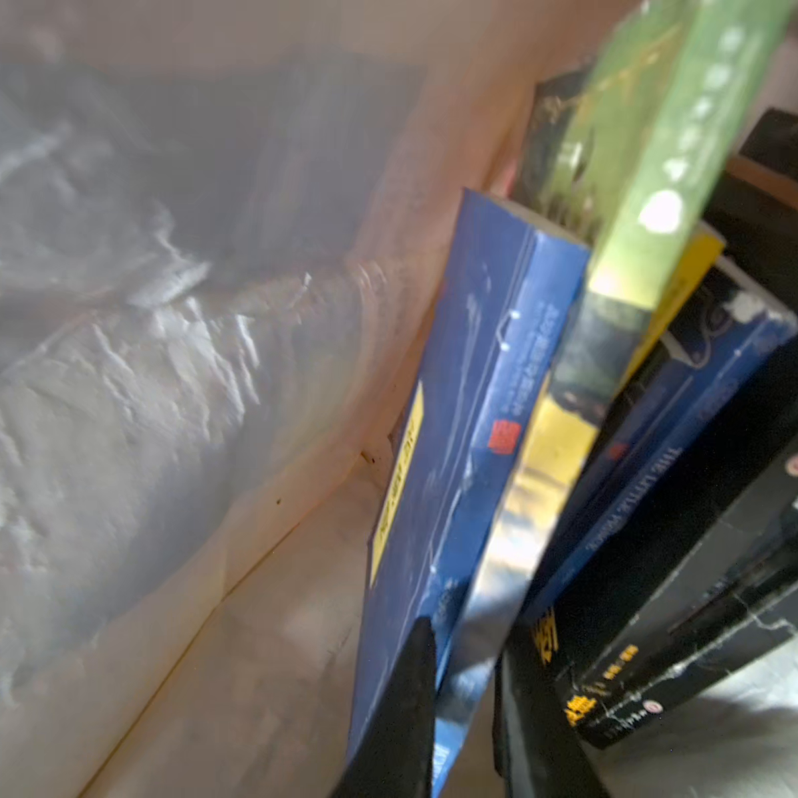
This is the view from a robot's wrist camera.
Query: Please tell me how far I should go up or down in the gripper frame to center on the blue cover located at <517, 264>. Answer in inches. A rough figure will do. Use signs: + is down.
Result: -3
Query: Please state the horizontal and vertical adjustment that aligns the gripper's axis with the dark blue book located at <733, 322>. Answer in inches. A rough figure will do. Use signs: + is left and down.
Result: (-3, -2)
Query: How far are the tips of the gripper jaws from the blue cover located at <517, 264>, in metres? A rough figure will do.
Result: 0.07
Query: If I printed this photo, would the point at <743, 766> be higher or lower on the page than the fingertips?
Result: lower
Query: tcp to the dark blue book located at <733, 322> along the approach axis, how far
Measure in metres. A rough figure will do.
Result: 0.05
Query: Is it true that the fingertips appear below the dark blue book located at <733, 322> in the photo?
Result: yes
